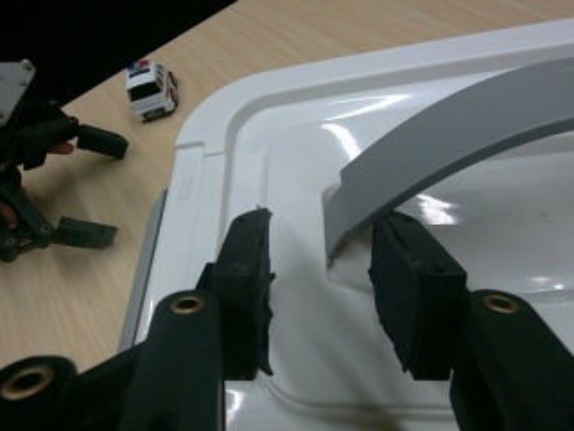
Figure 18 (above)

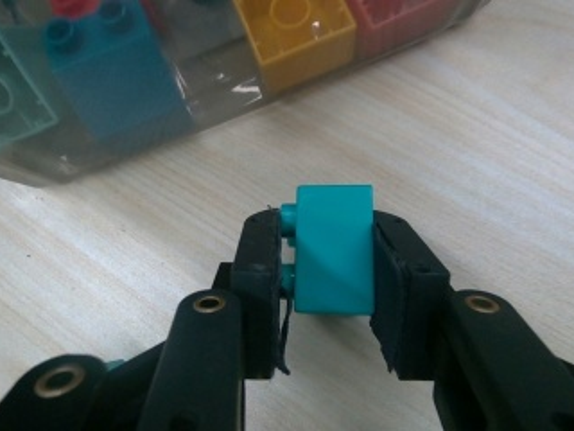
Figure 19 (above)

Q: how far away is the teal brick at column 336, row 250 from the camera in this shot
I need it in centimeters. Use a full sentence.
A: The teal brick at column 336, row 250 appears at a camera distance of 9.5 cm.
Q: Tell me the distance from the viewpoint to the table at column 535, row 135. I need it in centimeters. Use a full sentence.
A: The z-distance from the camera to the table at column 535, row 135 is 13.2 cm.
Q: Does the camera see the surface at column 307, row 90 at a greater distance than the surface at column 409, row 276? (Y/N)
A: Y
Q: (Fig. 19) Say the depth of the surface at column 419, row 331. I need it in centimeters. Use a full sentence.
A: Looking through the camera, the surface at column 419, row 331 is about 7.6 cm away.
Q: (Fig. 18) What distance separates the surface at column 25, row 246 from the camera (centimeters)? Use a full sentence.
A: Along the camera's viewing axis, the surface at column 25, row 246 is 26.4 cm out.
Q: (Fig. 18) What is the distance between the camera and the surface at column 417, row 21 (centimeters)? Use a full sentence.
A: In camera coordinates, the surface at column 417, row 21 has a depth of 38.3 cm.
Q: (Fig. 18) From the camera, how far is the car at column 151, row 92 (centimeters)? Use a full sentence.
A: The car at column 151, row 92 appears at a camera distance of 36.3 cm.
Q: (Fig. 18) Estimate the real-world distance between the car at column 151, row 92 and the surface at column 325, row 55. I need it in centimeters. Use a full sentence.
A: The distance from the car at column 151, row 92 to the surface at column 325, row 55 is 17.1 cm.
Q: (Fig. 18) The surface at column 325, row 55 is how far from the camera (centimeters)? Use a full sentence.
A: The z-distance from the camera to the surface at column 325, row 55 is 38.4 cm.
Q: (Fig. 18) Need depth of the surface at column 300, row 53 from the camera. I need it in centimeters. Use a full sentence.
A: The surface at column 300, row 53 has a depth from the camera of 39.3 cm.
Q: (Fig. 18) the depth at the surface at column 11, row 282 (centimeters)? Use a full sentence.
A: The image puts the surface at column 11, row 282 at a depth of 30.8 cm.
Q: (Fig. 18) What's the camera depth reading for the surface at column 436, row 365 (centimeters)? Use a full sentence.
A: From the look of it, the surface at column 436, row 365 is 7.7 cm from the camera.
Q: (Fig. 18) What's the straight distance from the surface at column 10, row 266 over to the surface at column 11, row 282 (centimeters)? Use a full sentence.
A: The direct distance between the surface at column 10, row 266 and the surface at column 11, row 282 works out to 1.7 cm.
